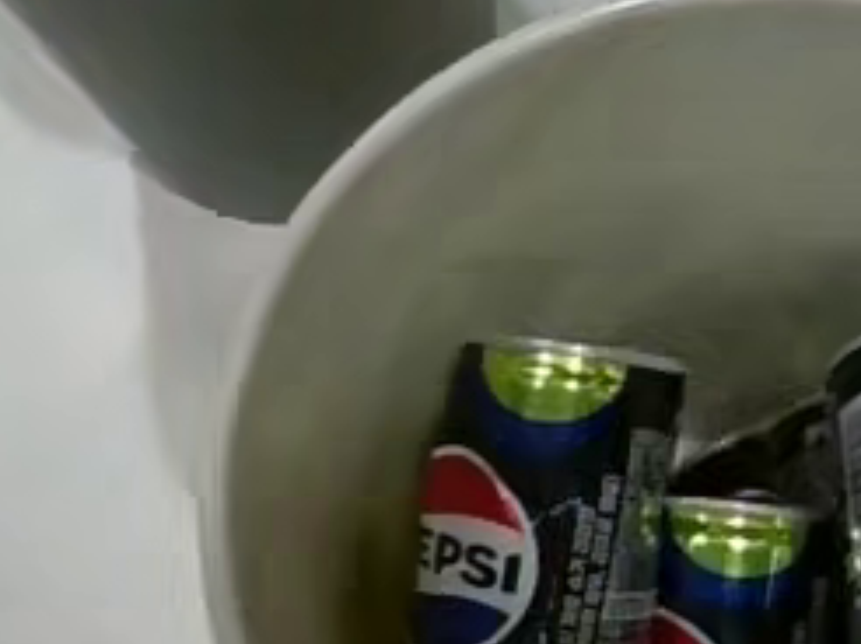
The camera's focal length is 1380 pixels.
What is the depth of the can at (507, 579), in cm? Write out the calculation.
True size ≈ 5.3 cm
Edges: (418, 567), (654, 600)
Size in the image = √((654 − 418)² + (600 − 567)²) = 238 px
Depth = focal length × true size / size in the image = 1380 × 5.3 / 238 = 30.7 cm
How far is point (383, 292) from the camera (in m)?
0.316
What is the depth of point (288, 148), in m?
0.477
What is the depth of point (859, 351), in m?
0.302
